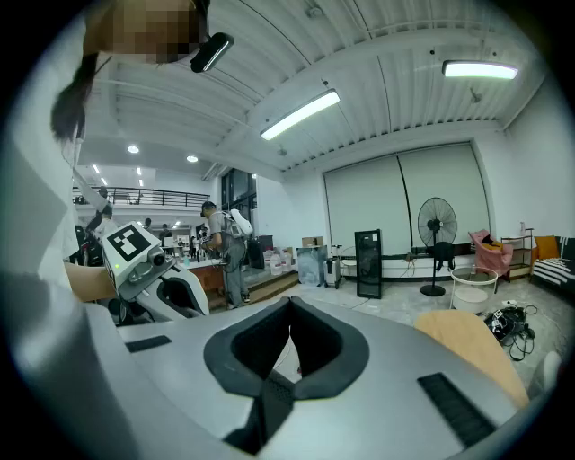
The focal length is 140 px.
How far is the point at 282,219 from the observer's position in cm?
388.2

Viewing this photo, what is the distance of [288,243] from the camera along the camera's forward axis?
3.76m

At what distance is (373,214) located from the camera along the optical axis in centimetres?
268.0

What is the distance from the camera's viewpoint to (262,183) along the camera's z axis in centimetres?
434.8

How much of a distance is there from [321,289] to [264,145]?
10.159ft

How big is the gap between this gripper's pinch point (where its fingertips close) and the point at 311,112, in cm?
201.7

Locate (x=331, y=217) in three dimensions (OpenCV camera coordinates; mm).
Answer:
(1011, -344, 3267)

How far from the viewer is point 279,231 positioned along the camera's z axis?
3.95 m

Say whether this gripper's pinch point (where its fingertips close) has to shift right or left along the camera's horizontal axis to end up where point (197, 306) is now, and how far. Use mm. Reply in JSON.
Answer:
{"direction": "left", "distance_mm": 132}

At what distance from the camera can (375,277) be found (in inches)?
71.22

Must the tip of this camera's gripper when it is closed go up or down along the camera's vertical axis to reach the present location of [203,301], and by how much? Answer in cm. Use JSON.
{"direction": "down", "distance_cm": 5.4}

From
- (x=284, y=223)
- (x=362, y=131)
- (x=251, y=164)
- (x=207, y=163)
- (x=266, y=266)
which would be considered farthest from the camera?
(x=207, y=163)

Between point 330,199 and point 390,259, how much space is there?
1.97m

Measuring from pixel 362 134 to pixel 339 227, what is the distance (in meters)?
2.14

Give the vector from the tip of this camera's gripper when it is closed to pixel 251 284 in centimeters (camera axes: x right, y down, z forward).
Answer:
(-75.9, 97.8, 239.2)

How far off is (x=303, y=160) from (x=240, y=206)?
3.56 metres

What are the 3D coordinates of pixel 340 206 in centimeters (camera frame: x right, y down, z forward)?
(121.7, -61.5, 311.2)

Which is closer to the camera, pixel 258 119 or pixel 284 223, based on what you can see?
pixel 258 119

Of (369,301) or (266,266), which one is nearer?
(369,301)

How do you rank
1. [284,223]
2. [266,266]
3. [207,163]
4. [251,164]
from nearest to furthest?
[251,164], [266,266], [284,223], [207,163]

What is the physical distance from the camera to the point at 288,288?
266.3 cm

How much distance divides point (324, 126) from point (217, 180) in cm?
662.8

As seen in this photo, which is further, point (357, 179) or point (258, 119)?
point (357, 179)

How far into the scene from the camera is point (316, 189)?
323.4 centimetres

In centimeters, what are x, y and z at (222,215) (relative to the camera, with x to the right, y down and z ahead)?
(-94.2, -23.0, 175.7)

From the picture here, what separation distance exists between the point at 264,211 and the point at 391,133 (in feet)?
12.99

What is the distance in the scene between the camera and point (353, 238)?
2965 mm
